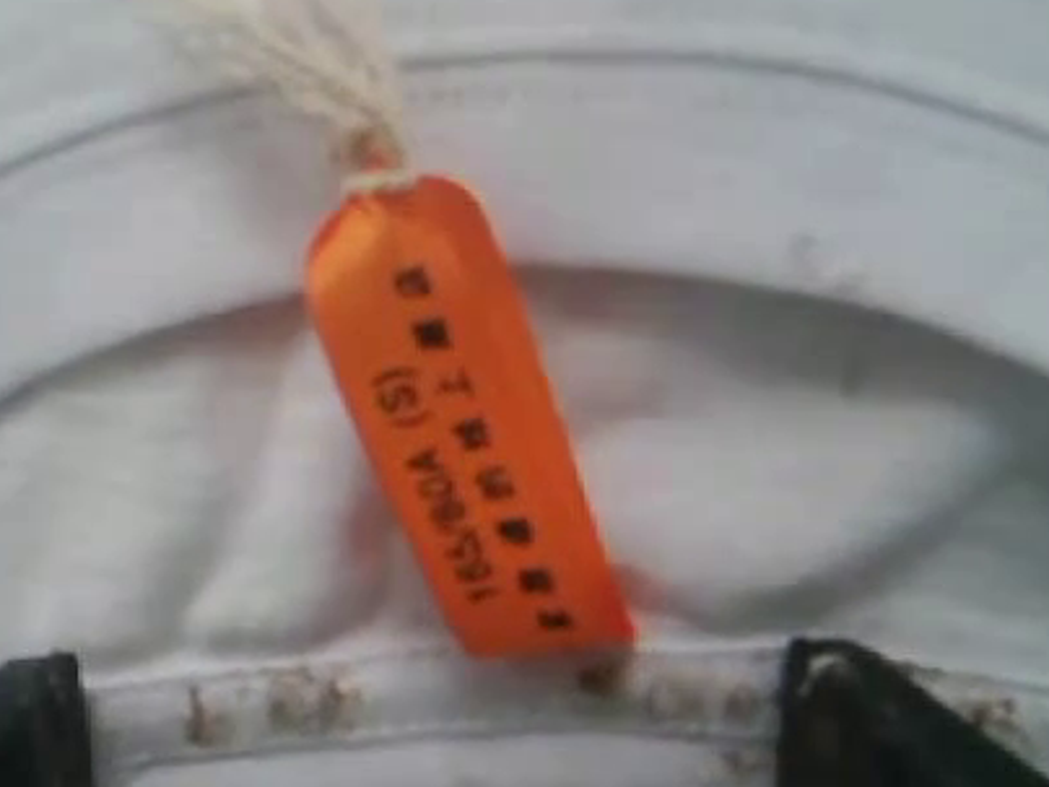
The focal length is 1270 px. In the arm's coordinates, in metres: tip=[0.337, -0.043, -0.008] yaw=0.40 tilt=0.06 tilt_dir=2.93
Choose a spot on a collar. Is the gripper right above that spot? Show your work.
Collar: at (453, 762)
Spot straight below the gripper: (439, 699)
Error right in the picture ≈ 0.001 m
Error up in the picture ≈ -0.007 m
Picture right, in the arm's axes = (cos(yaw), sin(yaw)) = (cos(0.40), sin(0.40)) = (0.921, 0.389)
Picture up, in the arm's axes = (-sin(yaw), cos(yaw)) = (-0.389, 0.921)
Move = error right · picture right + error up · picture up = 0.001 · (0.921, 0.389) + (-0.007) · (-0.389, 0.921) = (0.004, -0.006) m
Goal = tip + move = (0.337, -0.043) + (0.004, -0.006) = (0.341, -0.049) m
Distance to move = √(0.004² + (-0.006)²) = 0.007 m
Lined up (within 0.02 m)? 0.007 < 0.02, so yes
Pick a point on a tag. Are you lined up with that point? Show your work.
Tag: at (463, 422)
Spot straight below the gripper: (439, 699)
Error right in the picture ≈ 0.002 m
Error up in the picture ≈ 0.032 m
Picture right, in the arm's axes = (cos(yaw), sin(yaw)) = (cos(0.40), sin(0.40)) = (0.921, 0.389)
Picture up, in the arm's axes = (-sin(yaw), cos(yaw)) = (-0.389, 0.921)
Move = error right · picture right + error up · picture up = 0.002 · (0.921, 0.389) + 0.032 · (-0.389, 0.921) = (-0.011, 0.030) m
Goal = tip + move = (0.337, -0.043) + (-0.011, 0.030) = (0.326, -0.013) m
Distance to move = √((-0.011)² + 0.030²) = 0.032 m
Lined up (within 0.02 m)? 0.032 ≥ 0.02, so no
